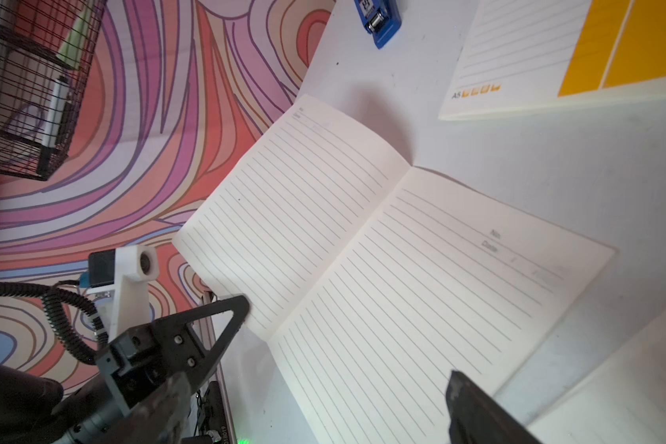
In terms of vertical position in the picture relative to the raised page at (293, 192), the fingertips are further down.
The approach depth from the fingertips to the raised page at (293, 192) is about 19.6cm.
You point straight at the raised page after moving 2.9cm to the left and 0.5cm up.
